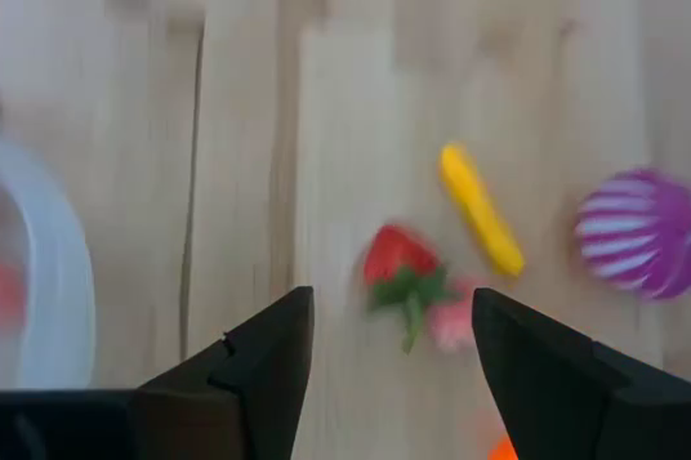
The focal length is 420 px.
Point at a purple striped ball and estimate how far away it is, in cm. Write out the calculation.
Position in the image: (646, 226)
Opposite edges: (619, 288), (675, 182)
Size in the image = sqrt((675 - 619)**2 + (288 - 182)**2) = 120 px
True size ~ 4.8 cm
Distance = focal length * true size / size in the image = 420 * 4.8 / 120 = 16.8 cm
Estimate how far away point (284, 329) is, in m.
0.079
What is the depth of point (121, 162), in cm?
17.5
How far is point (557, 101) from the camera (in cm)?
20.7
